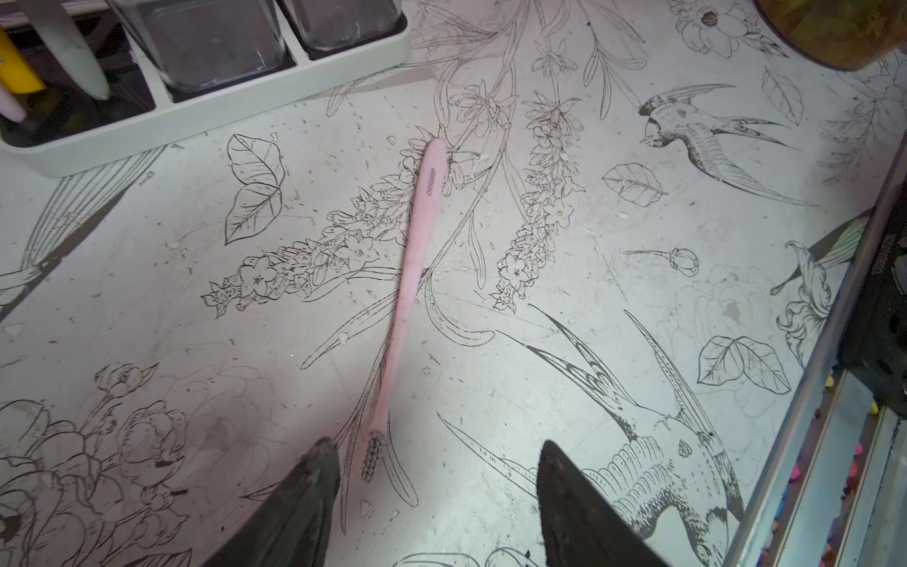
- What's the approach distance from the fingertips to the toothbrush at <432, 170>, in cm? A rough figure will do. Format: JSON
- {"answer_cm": 14}
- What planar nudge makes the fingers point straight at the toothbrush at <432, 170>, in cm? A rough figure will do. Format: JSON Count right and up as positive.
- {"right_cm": 0, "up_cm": 5}
